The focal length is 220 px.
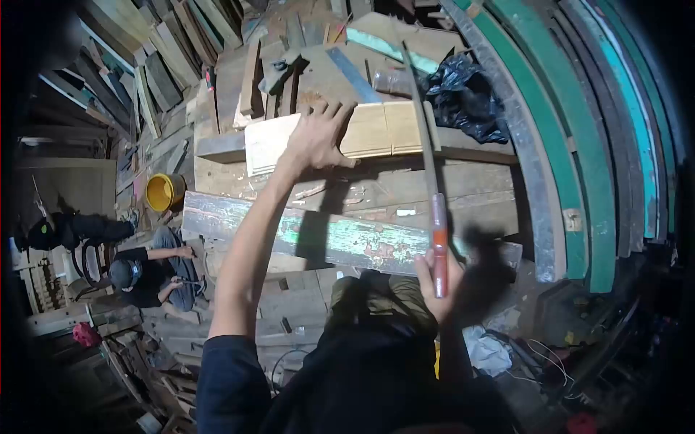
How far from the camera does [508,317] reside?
134.3 cm

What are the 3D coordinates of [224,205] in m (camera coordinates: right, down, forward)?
(-0.307, -0.023, 0.471)

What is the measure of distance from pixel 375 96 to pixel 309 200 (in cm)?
30.8

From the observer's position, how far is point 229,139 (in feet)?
1.35

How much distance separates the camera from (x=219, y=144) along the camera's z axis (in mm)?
411

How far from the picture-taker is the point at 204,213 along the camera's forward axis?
1.543 ft

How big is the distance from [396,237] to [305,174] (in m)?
0.26

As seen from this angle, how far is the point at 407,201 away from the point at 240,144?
0.41 meters

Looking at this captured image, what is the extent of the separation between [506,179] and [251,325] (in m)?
0.70

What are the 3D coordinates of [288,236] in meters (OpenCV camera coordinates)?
(-0.142, 0.047, 0.477)

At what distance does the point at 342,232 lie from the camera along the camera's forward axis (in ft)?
1.57

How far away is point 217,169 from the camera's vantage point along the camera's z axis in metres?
0.52

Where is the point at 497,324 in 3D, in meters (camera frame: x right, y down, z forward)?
(1.160, 0.878, 1.346)

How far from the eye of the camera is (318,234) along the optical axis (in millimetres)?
532

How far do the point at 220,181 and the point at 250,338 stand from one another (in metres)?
0.45

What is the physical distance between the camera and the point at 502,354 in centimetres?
96.3

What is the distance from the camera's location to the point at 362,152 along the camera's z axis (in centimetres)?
39.9
